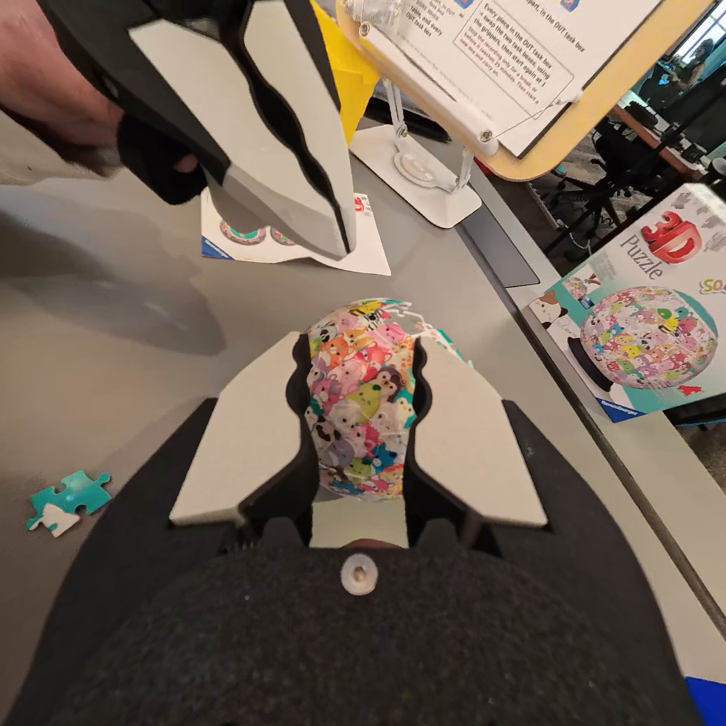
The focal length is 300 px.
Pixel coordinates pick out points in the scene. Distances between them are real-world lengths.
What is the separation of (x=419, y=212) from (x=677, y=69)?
5.28m

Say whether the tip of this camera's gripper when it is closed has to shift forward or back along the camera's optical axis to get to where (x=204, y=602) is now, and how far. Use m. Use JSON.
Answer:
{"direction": "back", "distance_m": 0.097}

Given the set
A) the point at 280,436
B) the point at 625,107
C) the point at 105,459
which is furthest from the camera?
the point at 625,107

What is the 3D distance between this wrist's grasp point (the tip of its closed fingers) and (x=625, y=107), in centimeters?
253.0

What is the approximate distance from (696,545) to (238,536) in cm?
52.0

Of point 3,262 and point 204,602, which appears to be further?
point 3,262

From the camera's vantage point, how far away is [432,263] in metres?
0.42

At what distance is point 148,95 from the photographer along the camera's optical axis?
93mm

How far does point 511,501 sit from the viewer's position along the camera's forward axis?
0.210 ft

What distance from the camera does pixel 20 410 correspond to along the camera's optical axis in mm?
192

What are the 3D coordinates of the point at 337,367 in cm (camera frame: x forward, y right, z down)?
(15.2, -1.3, 0.2)

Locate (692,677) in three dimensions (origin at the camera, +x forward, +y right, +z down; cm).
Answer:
(26.8, 29.0, 27.7)

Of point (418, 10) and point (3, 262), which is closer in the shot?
point (3, 262)

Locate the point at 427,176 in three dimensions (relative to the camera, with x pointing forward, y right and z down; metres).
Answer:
(0.499, 0.106, -0.305)

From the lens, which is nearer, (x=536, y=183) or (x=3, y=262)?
(x=3, y=262)

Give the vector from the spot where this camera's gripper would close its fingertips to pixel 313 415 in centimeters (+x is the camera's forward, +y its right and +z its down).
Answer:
(1.1, -2.5, 3.7)

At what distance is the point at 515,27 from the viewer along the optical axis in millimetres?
316

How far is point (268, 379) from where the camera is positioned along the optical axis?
9.8 cm

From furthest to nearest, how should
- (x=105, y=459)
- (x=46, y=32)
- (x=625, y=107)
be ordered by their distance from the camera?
(x=625, y=107) > (x=105, y=459) > (x=46, y=32)

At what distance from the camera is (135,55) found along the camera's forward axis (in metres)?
0.09

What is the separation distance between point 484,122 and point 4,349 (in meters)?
0.48

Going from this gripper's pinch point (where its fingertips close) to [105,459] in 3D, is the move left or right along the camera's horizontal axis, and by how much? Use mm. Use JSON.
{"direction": "left", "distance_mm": 165}

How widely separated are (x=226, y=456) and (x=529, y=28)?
1.582 feet

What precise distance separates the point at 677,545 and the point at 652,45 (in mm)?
508

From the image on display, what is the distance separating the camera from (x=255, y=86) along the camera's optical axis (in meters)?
0.12

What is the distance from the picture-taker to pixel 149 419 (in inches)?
8.44

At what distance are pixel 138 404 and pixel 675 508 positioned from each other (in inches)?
22.22
